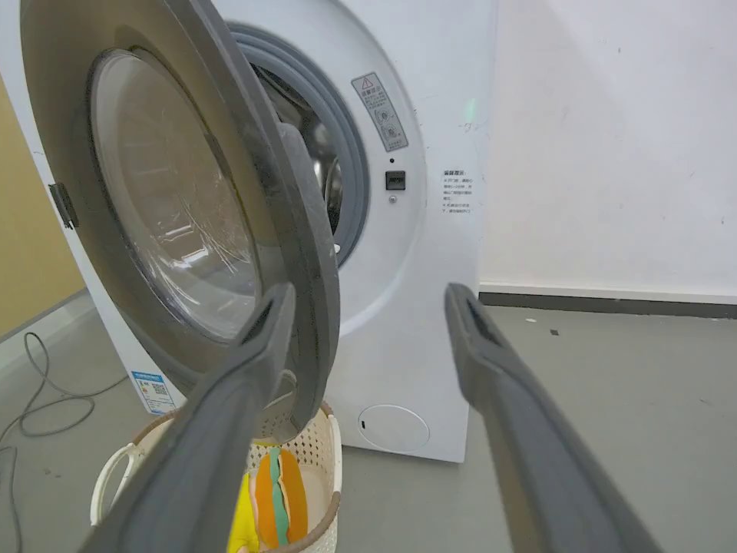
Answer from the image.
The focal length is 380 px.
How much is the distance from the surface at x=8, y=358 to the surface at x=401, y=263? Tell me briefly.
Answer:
I'd say 1.136 m.
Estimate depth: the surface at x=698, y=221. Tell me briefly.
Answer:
That's 0.825 m.
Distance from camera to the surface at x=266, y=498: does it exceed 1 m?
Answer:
No
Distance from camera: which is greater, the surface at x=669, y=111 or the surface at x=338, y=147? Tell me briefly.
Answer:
It's the surface at x=669, y=111.
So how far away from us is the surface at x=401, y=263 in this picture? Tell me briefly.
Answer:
That's 0.473 m.
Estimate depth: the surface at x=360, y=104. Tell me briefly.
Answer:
It's roughly 0.396 m from the lens.
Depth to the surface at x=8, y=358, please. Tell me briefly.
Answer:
Close to 0.950 m.
